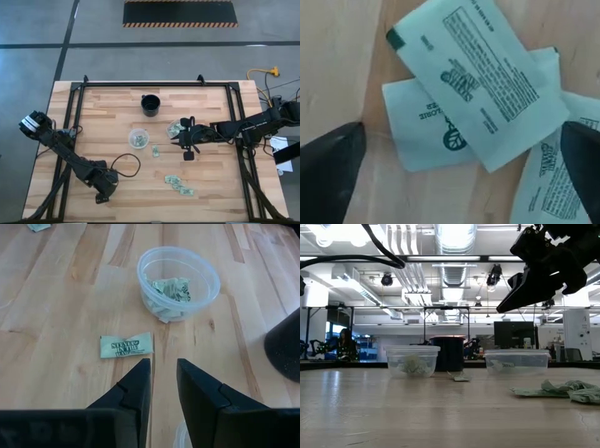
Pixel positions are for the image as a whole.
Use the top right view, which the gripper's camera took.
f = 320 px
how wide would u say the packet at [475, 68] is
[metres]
Width-wise, the packet at [475, 68] comes in at 0.034 metres.

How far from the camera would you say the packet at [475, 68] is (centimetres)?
The camera is separated from the packet at [475, 68] by 10.4 centimetres.

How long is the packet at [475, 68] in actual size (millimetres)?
Measured end to end, the packet at [475, 68] is approximately 63 millimetres.

